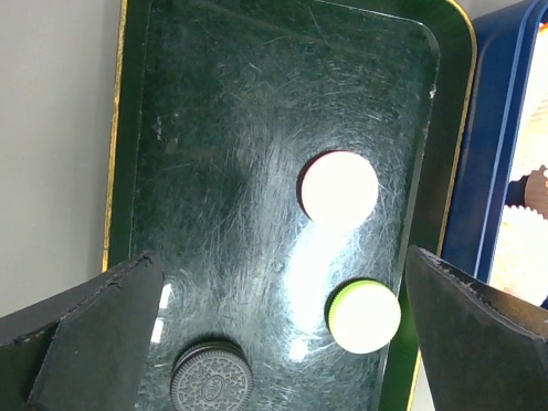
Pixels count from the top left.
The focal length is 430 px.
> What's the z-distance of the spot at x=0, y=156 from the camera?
21.3 cm
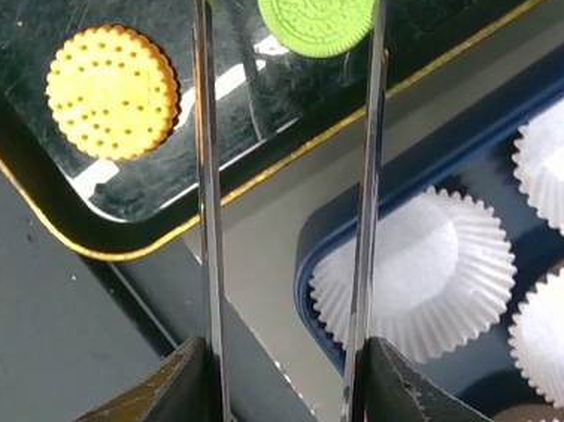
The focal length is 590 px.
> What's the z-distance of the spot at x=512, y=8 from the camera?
20.6 cm
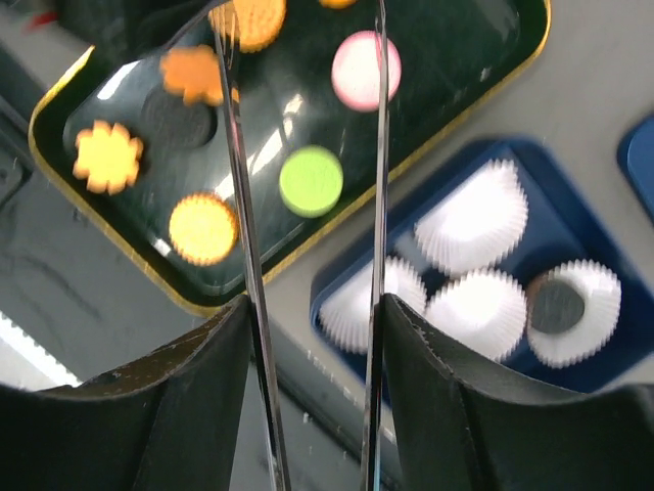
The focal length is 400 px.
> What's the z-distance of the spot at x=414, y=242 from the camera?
30.2 cm
